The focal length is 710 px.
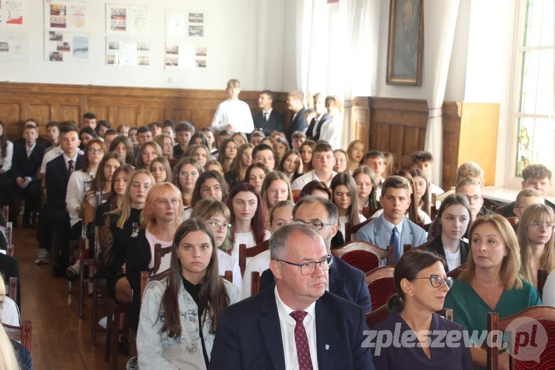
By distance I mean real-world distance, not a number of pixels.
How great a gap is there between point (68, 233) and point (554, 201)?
510 cm

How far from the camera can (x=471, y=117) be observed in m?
8.43

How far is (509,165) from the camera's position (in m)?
8.55

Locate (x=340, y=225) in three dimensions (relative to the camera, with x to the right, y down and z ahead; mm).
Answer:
(502, 324, 5625)

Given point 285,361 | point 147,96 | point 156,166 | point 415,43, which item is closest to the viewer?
point 285,361

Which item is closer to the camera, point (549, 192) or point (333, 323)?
point (333, 323)

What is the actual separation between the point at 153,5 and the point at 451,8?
7.07 m

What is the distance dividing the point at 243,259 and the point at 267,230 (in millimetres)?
942

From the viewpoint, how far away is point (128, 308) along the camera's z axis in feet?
15.4

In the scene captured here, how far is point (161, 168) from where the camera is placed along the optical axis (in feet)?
21.7

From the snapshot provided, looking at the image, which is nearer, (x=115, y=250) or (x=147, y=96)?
(x=115, y=250)

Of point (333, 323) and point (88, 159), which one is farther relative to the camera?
point (88, 159)

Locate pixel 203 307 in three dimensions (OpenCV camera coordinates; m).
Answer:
(-0.36, 0.59, 3.39)

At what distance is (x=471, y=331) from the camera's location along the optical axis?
3529 mm

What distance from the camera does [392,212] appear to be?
17.0ft

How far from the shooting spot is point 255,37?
47.2 ft

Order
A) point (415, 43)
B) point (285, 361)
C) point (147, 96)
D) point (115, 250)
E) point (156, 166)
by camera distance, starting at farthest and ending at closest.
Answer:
point (147, 96), point (415, 43), point (156, 166), point (115, 250), point (285, 361)

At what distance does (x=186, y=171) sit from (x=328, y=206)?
2.70 meters

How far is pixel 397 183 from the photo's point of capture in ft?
17.1

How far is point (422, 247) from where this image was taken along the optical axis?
4582 mm

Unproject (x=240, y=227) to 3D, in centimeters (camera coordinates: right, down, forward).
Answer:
(-26, 30, 499)

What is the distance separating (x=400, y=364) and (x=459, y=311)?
0.83 metres

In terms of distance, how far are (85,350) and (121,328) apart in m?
0.62
